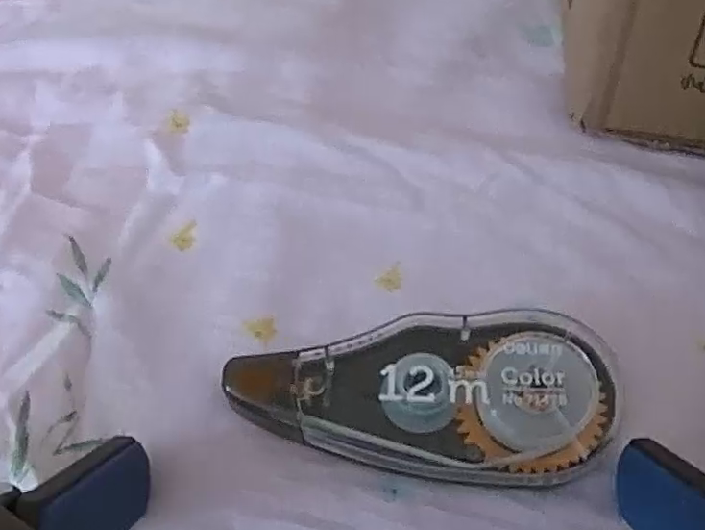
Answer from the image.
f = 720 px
What's the overall length of the correction tape @ <506, 394>?
8.6 centimeters.
How far is the correction tape @ <506, 394> from where the picture was taken?
15.0 centimeters.
